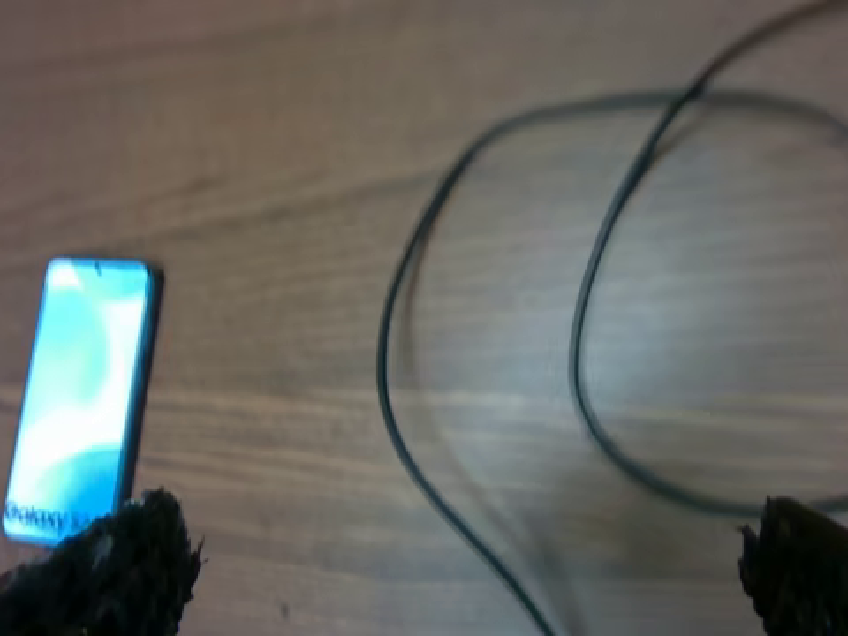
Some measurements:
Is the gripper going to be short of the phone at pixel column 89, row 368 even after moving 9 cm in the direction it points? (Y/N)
Y.
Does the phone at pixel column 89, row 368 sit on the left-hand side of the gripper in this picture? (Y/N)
Y.
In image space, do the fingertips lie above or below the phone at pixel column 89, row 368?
Below.
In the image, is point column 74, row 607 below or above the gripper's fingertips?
Below.
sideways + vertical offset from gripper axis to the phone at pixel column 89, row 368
Left 22.7 cm and down 9.1 cm.
